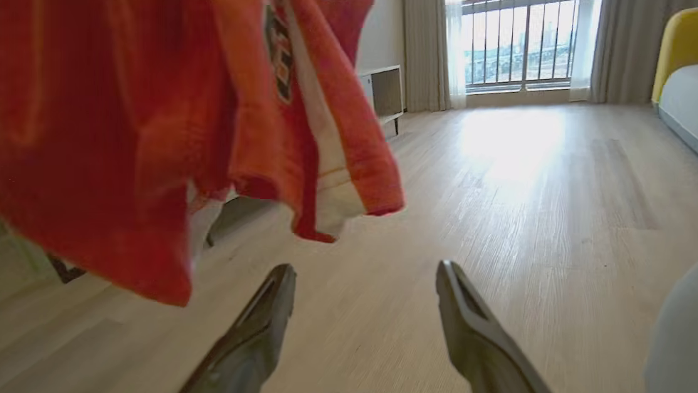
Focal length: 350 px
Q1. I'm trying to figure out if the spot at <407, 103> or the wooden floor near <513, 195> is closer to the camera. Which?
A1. the wooden floor near <513, 195>

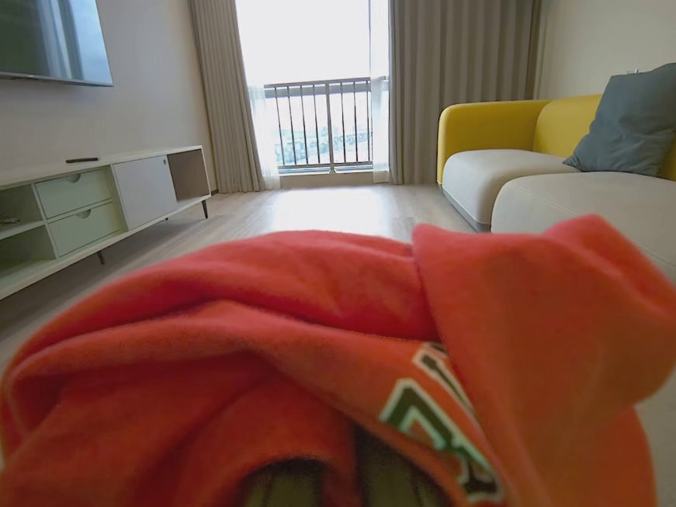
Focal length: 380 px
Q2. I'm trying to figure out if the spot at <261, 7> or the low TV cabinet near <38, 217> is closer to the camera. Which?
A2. the low TV cabinet near <38, 217>

